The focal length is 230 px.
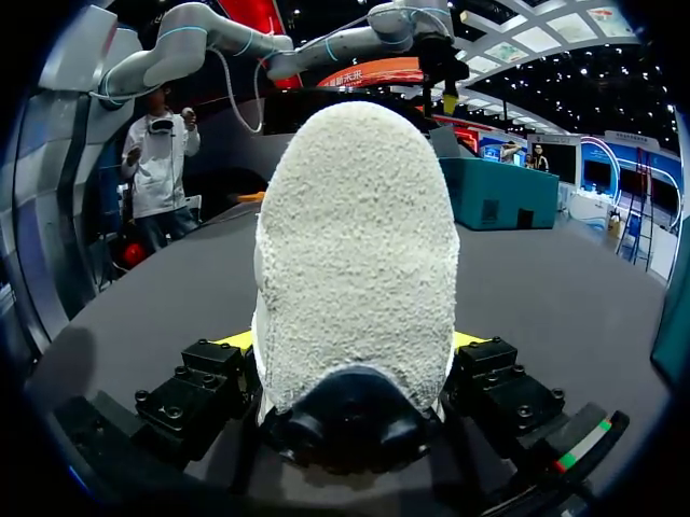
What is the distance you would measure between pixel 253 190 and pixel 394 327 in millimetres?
2721

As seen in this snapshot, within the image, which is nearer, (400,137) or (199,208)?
(400,137)

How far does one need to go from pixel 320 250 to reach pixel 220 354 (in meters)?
0.06

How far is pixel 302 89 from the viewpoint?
2126 millimetres

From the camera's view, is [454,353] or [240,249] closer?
[454,353]

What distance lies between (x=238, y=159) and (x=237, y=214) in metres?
2.19

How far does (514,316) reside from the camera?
155 mm

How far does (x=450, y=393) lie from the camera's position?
73 millimetres

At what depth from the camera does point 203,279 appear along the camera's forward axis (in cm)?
23.4

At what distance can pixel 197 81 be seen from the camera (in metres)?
2.32

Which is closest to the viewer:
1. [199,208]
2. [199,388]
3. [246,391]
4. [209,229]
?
[199,388]

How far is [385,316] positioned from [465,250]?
296mm

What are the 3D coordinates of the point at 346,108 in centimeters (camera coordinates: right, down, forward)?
(0.0, -4.3, 6.1)

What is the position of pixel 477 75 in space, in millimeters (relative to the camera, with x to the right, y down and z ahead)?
(3599, -4802, 4187)

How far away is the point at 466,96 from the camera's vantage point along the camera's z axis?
4721 millimetres

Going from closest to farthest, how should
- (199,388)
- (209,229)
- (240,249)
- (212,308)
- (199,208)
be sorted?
(199,388)
(212,308)
(240,249)
(209,229)
(199,208)

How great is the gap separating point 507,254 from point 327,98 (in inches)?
102.83

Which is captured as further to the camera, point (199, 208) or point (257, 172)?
point (257, 172)

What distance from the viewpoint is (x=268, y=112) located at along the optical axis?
2187mm

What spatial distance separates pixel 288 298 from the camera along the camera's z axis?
0.06 meters

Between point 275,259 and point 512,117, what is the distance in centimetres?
801.9

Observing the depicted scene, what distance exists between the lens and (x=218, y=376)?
0.06m

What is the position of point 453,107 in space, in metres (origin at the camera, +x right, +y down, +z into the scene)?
(0.205, -0.274, 0.344)
